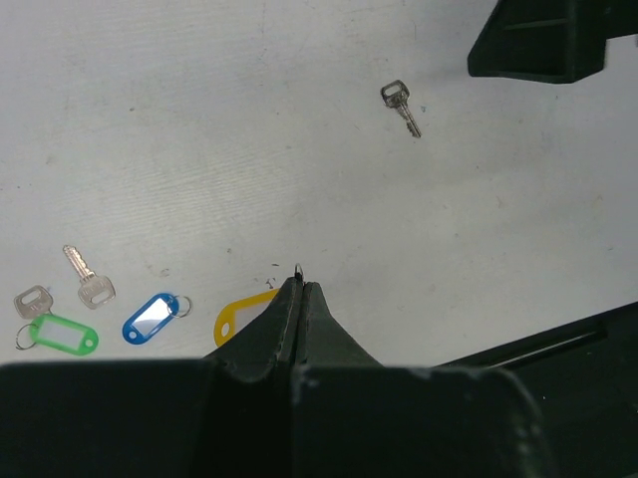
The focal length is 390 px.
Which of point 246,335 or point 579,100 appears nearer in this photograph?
point 246,335

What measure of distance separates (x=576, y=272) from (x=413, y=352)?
0.570ft

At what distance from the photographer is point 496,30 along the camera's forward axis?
0.20 meters

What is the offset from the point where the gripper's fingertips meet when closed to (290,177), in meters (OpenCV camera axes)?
(-0.017, -0.071, 0.173)

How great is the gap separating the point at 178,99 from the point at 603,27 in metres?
0.27

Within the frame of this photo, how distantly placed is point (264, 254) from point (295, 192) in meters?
0.06

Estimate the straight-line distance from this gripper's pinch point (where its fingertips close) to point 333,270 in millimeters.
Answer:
179

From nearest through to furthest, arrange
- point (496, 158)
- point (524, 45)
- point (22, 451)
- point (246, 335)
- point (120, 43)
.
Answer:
point (22, 451) < point (246, 335) < point (524, 45) < point (120, 43) < point (496, 158)

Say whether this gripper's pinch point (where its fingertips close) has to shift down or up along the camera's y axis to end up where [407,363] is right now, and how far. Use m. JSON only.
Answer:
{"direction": "down", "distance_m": 0.087}

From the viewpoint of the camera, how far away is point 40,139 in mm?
293

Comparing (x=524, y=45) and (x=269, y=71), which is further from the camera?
(x=269, y=71)

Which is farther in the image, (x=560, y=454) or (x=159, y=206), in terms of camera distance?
(x=560, y=454)

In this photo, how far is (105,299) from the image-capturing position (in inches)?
11.82

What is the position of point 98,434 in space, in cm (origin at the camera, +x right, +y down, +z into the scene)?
(-1.7, 1.5, 3.0)

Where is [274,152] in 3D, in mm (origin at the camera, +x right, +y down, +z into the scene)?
(-34, -74, 320)

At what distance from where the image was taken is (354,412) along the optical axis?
0.03 m

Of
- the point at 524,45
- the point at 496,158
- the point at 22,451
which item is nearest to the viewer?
the point at 22,451

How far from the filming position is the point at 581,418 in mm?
360

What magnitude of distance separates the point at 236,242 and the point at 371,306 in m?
0.12

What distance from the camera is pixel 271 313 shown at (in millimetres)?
107

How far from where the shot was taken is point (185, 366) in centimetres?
3.4

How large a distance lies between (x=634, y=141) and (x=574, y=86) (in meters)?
0.08

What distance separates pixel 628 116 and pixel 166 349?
0.47m

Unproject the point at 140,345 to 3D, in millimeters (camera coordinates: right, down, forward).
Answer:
(-138, 79, 304)

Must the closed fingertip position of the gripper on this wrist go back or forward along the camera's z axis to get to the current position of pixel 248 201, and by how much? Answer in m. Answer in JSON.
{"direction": "forward", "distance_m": 0.168}

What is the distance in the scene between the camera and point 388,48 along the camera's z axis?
1.096ft

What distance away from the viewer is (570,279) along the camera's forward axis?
14.18 inches
